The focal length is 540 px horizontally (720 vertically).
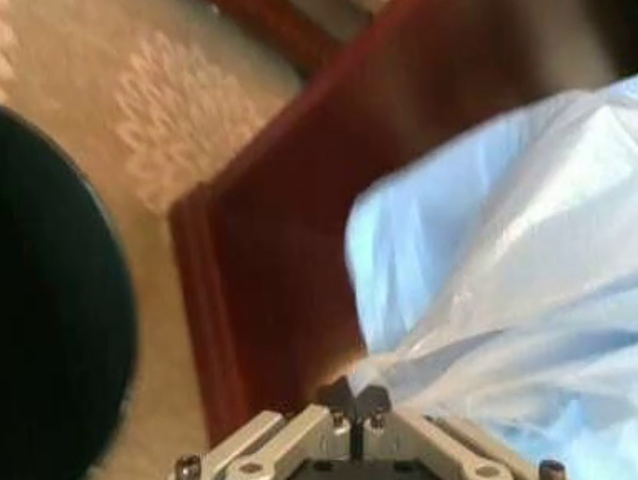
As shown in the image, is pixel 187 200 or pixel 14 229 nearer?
pixel 14 229

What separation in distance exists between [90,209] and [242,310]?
0.358 meters

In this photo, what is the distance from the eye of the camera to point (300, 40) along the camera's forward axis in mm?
1222

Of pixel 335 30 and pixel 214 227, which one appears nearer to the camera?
pixel 214 227

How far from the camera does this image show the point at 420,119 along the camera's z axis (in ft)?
2.300

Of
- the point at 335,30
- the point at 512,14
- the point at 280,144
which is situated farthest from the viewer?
the point at 335,30

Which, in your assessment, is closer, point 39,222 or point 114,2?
point 39,222

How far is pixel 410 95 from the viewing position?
0.696m

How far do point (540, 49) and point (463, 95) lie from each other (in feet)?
0.319

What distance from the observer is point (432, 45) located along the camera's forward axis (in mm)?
673

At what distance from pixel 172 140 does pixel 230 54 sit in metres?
0.313

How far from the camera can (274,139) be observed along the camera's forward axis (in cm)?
75.9

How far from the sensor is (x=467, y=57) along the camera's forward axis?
66.4 cm

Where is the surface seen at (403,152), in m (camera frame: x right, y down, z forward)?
(0.113, -0.088, 0.717)

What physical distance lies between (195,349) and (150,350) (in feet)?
0.241

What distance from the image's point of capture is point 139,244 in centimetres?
76.9

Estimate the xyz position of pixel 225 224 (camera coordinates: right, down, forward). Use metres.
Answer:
(-0.136, -0.019, 0.795)

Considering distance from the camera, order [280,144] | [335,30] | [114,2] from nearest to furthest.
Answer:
[280,144]
[114,2]
[335,30]

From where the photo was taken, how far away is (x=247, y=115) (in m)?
1.133

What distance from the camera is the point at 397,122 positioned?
0.709 meters

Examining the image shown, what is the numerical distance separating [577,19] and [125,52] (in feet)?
2.230

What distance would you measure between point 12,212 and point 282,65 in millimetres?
966

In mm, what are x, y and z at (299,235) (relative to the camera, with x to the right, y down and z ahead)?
(-29, -6, 785)
